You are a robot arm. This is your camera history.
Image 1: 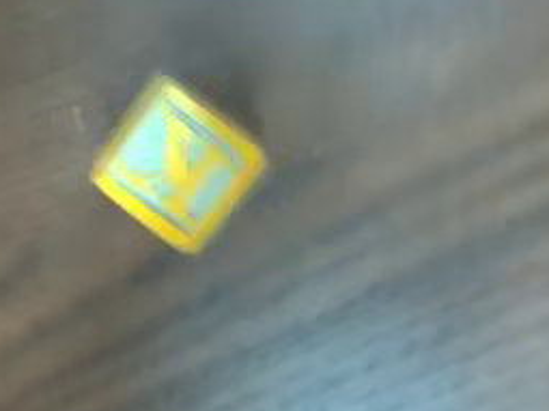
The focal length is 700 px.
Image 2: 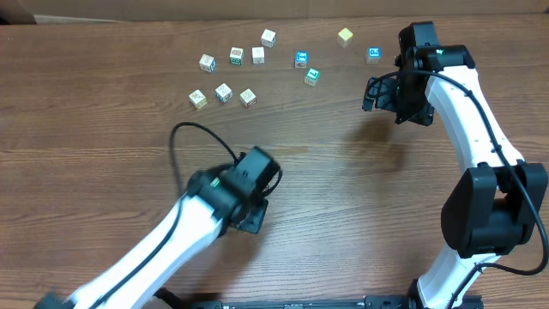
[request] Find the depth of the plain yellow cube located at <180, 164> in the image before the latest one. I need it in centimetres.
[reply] The image puts the plain yellow cube located at <180, 164> in the image before the latest one at a depth of 15.7 cm.
